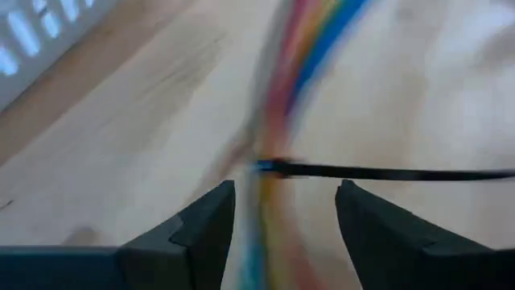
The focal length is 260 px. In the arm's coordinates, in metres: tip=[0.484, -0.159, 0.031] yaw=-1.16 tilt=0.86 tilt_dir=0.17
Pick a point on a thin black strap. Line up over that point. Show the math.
Thin black strap: at (279, 166)
Spot straight below the gripper: (263, 210)
Gap right in the picture: about 0.010 m
Gap up in the picture: about 0.025 m
Picture right, in the arm's axes = (cos(yaw), sin(yaw)) = (cos(-1.16), sin(-1.16)) = (0.399, -0.917)
Picture up, in the arm's axes = (-sin(yaw), cos(yaw)) = (0.917, 0.399)
Move = gap right * picture right + gap up * picture up = 0.010 * (0.399, -0.917) + 0.025 * (0.917, 0.399) = (0.027, 0.001) m
Goal = tip + move = (0.484, -0.159) + (0.027, 0.001) = (0.511, -0.158) m
Distance to move = sqrt(0.027^2 + 0.001^2) = 0.027 m
Lined up before the move (within 0.02 m)? 0.027 >= 0.02, so no
